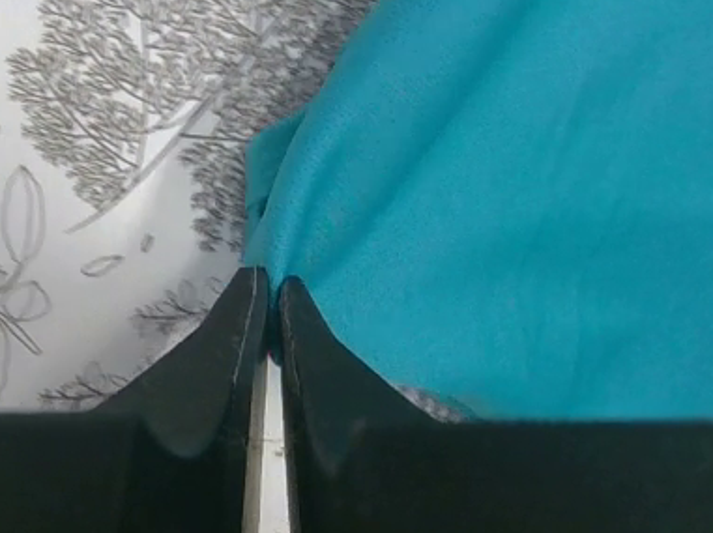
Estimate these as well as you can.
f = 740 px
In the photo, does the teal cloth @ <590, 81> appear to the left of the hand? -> No.
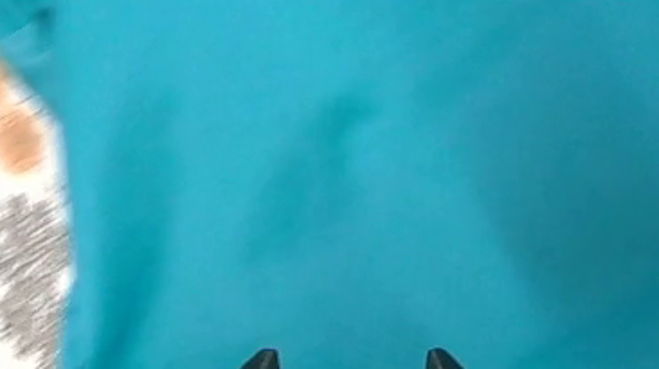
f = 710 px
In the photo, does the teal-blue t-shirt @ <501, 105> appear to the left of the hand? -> No.
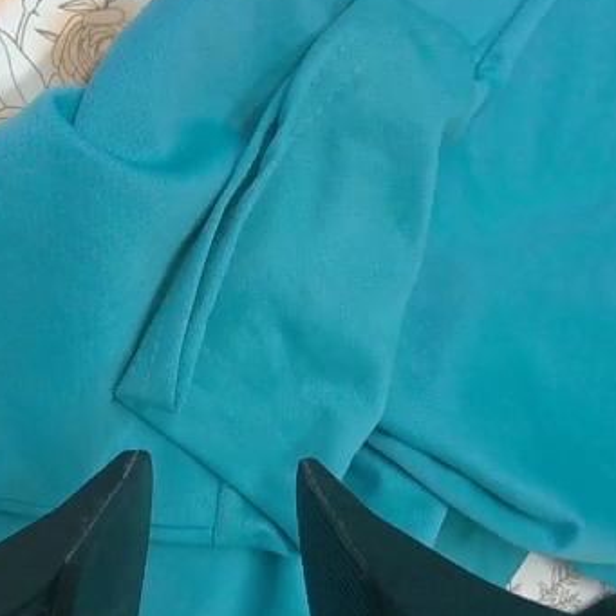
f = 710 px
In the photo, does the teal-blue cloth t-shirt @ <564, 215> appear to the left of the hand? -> No.
